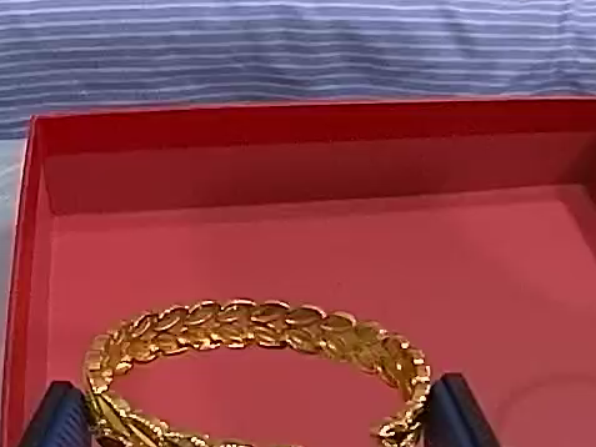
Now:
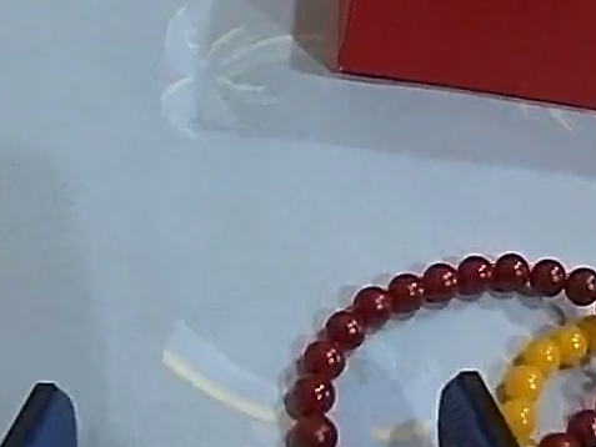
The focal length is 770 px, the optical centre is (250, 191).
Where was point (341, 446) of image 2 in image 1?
out of view
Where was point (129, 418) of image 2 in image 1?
out of view
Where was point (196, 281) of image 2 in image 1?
out of view
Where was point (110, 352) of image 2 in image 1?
out of view
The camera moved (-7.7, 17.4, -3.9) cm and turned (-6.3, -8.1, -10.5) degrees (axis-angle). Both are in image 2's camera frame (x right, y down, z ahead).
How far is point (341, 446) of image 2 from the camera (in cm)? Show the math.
In image 1: out of view, so can't triangulate
Depth by eye ≈ 12.8 cm
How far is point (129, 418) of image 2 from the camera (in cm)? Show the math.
In image 1: out of view, so can't triangulate
Depth by eye ≈ 12.8 cm
